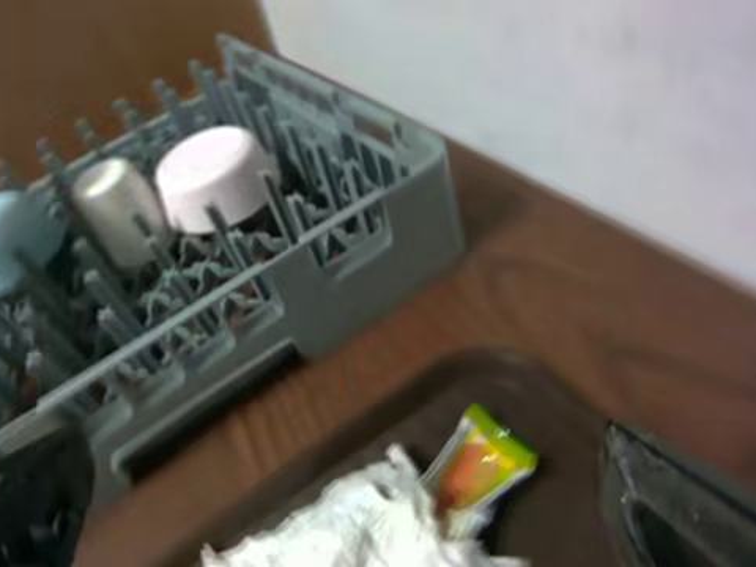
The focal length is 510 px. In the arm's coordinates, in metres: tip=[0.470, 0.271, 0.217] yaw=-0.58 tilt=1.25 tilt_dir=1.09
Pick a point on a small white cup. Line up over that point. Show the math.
Small white cup: at (210, 170)
Where the gripper would land: below the image
Gap right in the image: about -0.148 m
Gap up in the image: about 0.343 m
Image right, in the arm's axes = (cos(yaw), sin(yaw)) = (cos(-0.58), sin(-0.58)) = (0.836, -0.548)
Image up, in the arm's axes = (-sin(yaw), cos(yaw)) = (0.548, 0.836)
Move = gap right * image right + gap up * image up = -0.148 * (0.836, -0.548) + 0.343 * (0.548, 0.836) = (0.064, 0.368) m
New position = tip + move = (0.470, 0.271) + (0.064, 0.368) = (0.534, 0.639) m
Distance to move = sqrt(0.064^2 + 0.368^2) = 0.374 m
Lined up before the move (within 0.02 m)? 0.374 >= 0.02, so no
